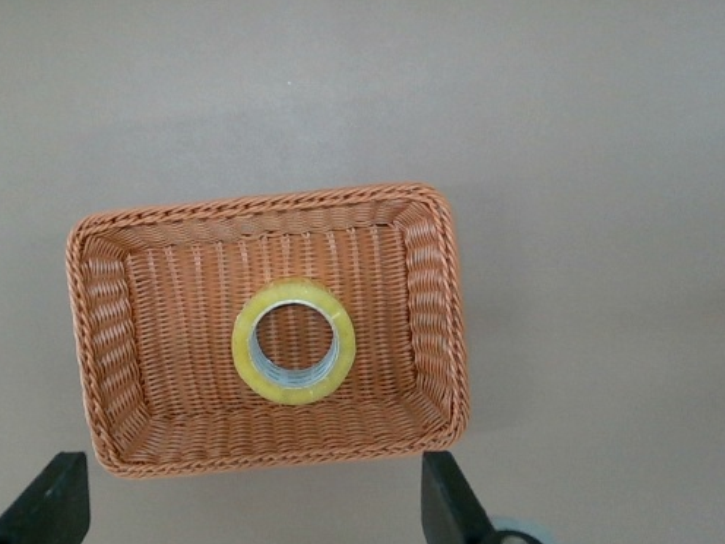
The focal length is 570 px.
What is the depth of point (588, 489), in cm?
57.7
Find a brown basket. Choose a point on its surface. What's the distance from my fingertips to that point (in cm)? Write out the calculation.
Where the fingertips would meet: at (257, 465), depth ≈ 16.4 cm
Brown basket: at (162, 280), depth ≈ 56.1 cm
Ahead = object depth − fingertip depth = 56.1 − 16.4 = 39.7 cm
Right of the fingertips ≈ -11.8 cm
Down from the fingertips ≈ -3.3 cm
Total distance = √(ahead² + right² + down²) = √(39.7² + (-11.8)² + (-3.3)²) = 41.5 cm
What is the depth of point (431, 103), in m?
0.55
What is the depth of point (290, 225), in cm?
53.9
